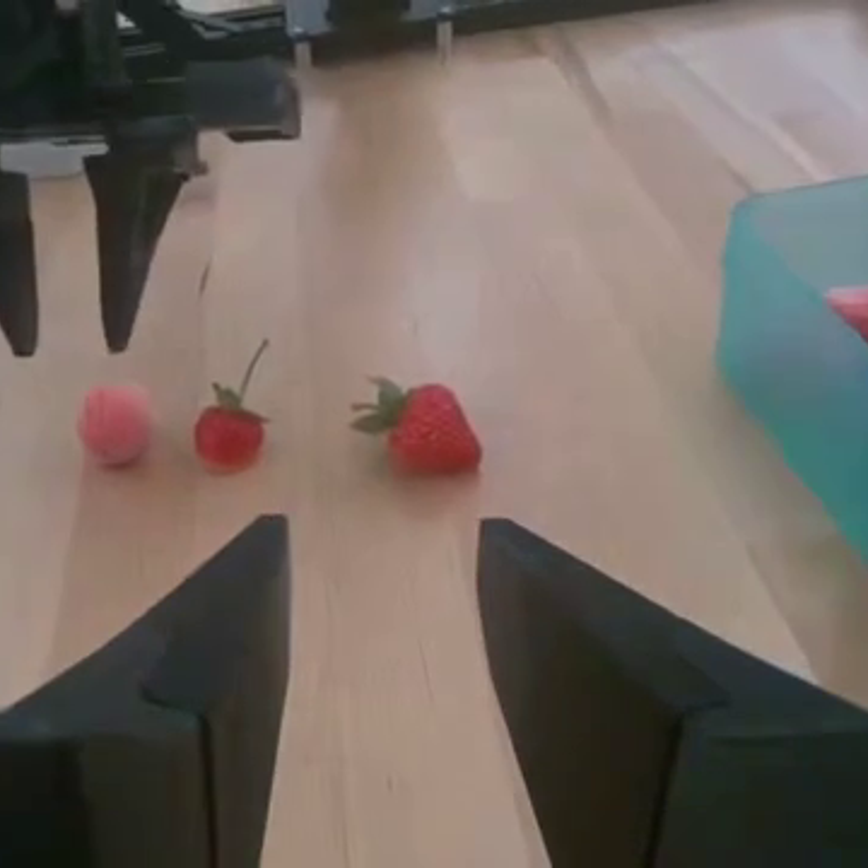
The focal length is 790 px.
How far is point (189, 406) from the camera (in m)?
0.34
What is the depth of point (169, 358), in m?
0.37
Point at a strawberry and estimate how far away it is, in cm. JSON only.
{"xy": [435, 447], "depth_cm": 28.4}
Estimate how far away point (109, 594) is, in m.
0.28
